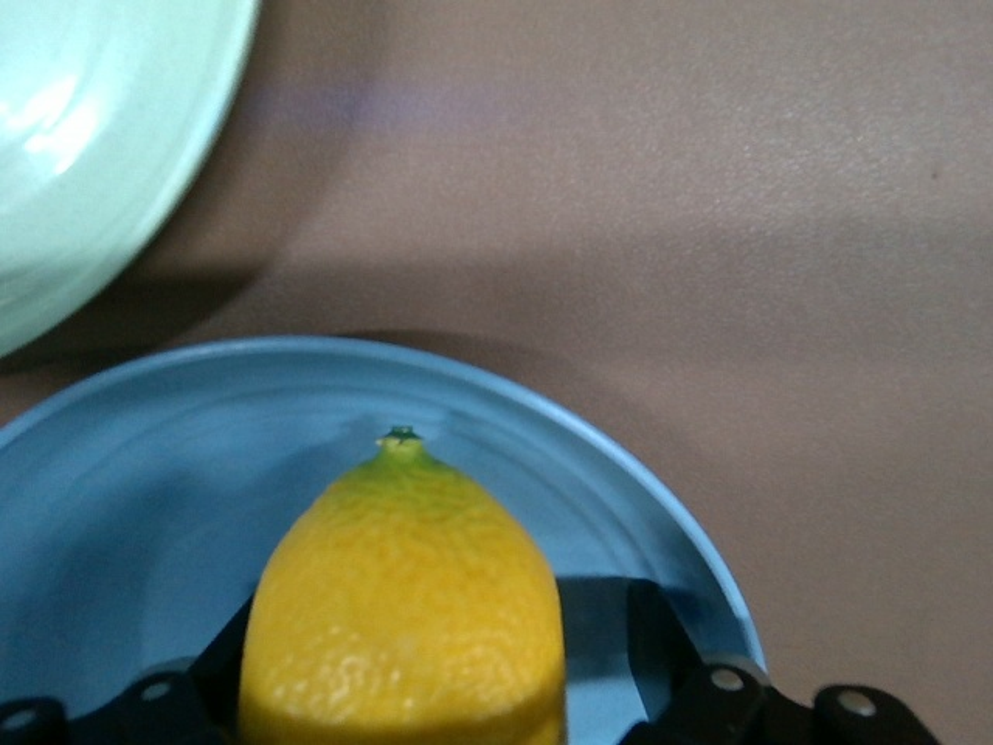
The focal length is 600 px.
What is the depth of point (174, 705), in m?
0.099
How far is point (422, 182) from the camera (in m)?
0.128
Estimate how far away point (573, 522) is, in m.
0.145
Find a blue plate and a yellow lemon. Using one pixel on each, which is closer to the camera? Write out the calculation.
Blue plate: pixel (138, 464), depth ≈ 13.8 cm
Yellow lemon: pixel (405, 590), depth ≈ 10.0 cm
Comparison: 10.0 < 13.8
Answer: yellow lemon
